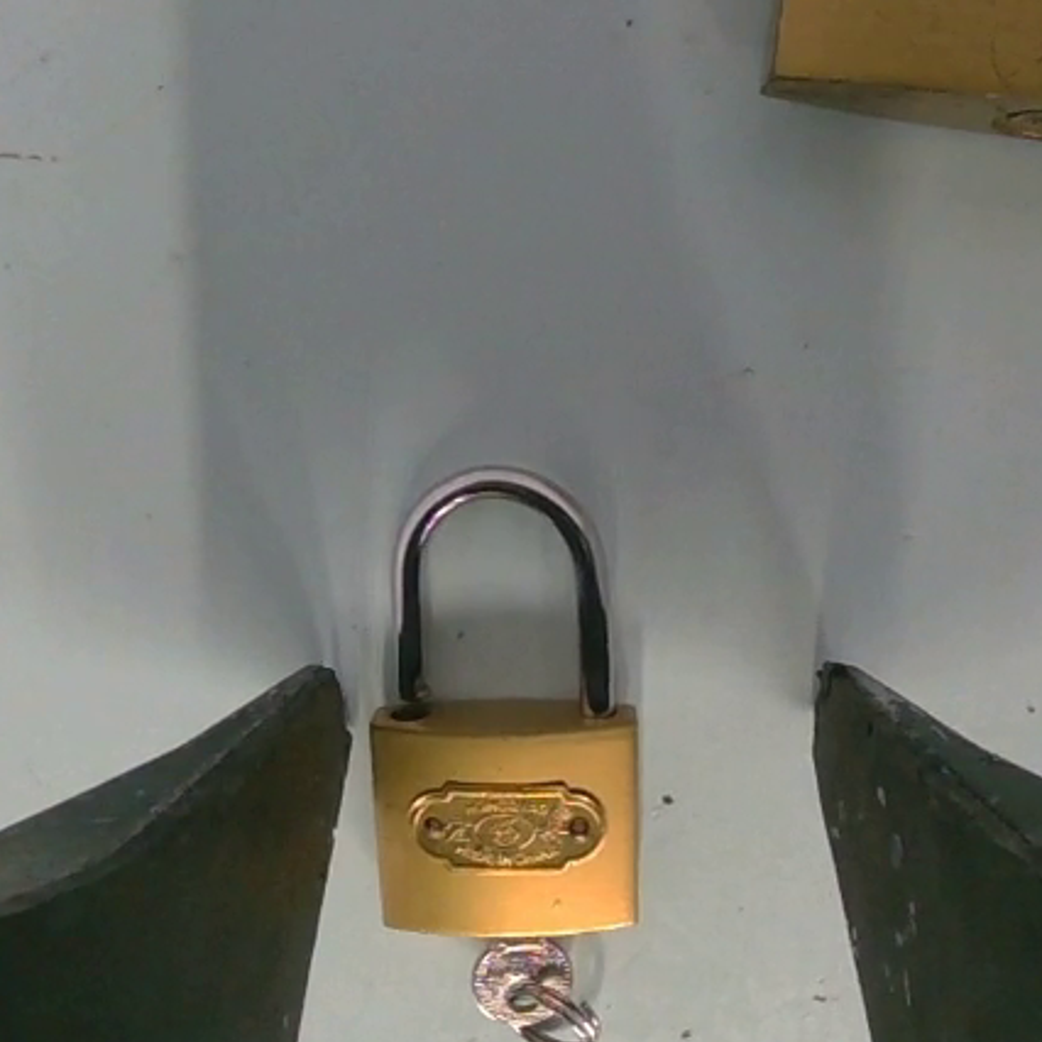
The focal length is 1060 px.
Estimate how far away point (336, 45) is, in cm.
13.4
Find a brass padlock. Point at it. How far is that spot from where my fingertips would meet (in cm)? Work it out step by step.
Where the fingertips would meet: at (579, 690), depth ~ 14.9 cm
Brass padlock: at (507, 774), depth ~ 14.1 cm
Ahead = object depth - fingertip depth = 14.1 - 14.9 = -0.8 cm
Right of the fingertips ~ -1.0 cm
Down from the fingertips ~ 1.0 cm
Total distance = sqrt(ahead**2 + right**2 + down**2) = sqrt((-0.8)**2 + (-1.0)**2 + 1.0**2) = 1.6 cm
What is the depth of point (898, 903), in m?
0.11
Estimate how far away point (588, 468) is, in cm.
14.5
